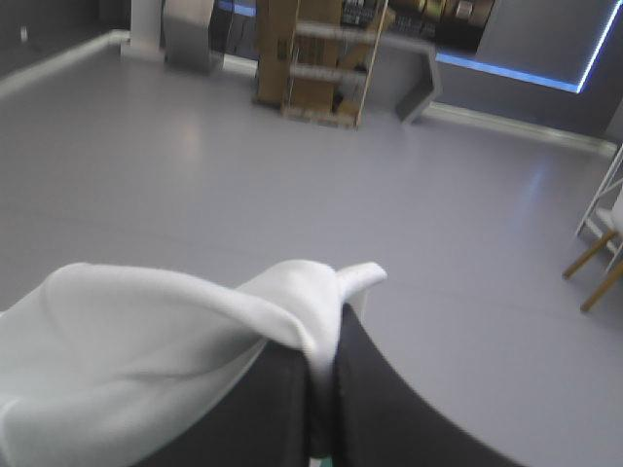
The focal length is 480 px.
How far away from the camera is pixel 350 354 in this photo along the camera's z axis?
0.300ft

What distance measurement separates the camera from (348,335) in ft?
0.326

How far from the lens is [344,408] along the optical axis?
0.244 feet

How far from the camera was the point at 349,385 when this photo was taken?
0.081 meters

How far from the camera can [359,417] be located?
0.233ft

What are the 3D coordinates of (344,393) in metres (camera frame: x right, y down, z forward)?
(0.005, 0.030, 0.079)

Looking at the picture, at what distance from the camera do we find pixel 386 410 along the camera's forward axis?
0.243 ft

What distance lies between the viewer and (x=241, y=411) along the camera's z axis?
74mm

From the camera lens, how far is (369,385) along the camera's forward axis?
3.20 inches

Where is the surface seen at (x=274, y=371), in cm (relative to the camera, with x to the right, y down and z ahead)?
(-0.6, 2.9, 8.6)

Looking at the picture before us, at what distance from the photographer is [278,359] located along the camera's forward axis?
0.090 meters

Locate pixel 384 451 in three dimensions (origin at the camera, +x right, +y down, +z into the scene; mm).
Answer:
(9, 31, 62)
